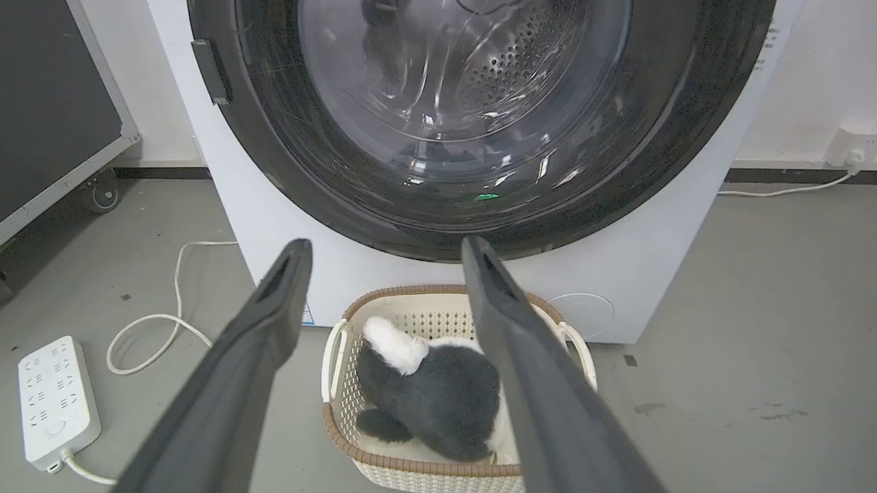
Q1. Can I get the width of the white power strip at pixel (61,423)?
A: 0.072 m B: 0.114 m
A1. B

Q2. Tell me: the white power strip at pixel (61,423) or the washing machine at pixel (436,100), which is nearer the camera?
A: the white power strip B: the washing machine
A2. B

